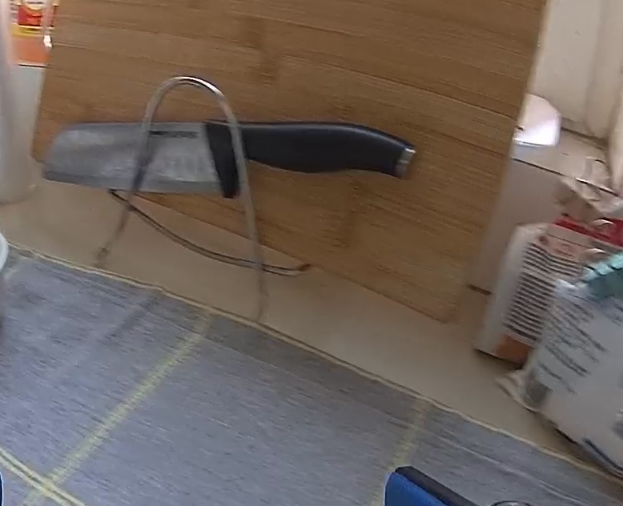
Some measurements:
Of the two, the grey mat at pixel 184,413 and the surface at 159,300, the one nearest the camera is the grey mat at pixel 184,413.
The straight-line distance between the knife at pixel 223,156 and the surface at 56,222 is 19.8 centimeters.
The camera is separated from the cutting board at pixel 311,21 by 33.3 centimeters.
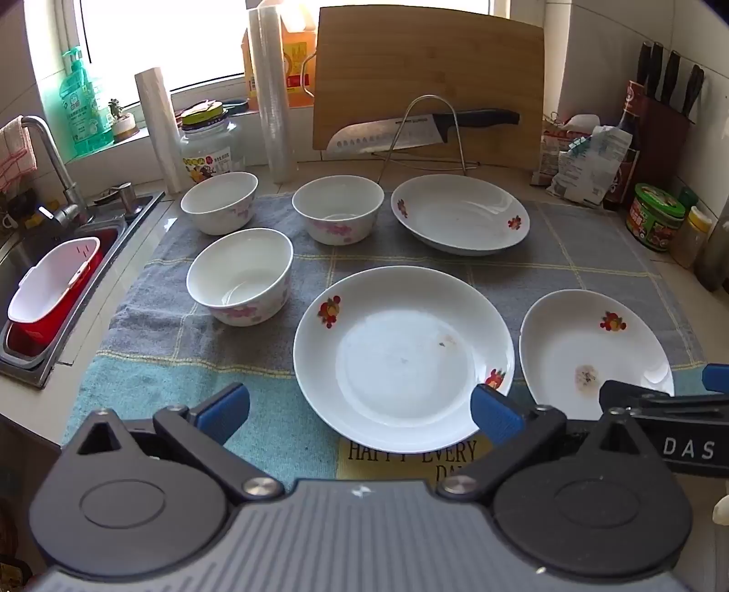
Of the two, the surface at 351,350 and the surface at 597,236, the one nearest the camera is the surface at 351,350.
The straight-line distance between the wooden board at pixel 428,77 and the surface at 597,236 is 34.8 centimeters.
The camera is separated from the wooden board at pixel 428,77 by 41.5 centimeters.
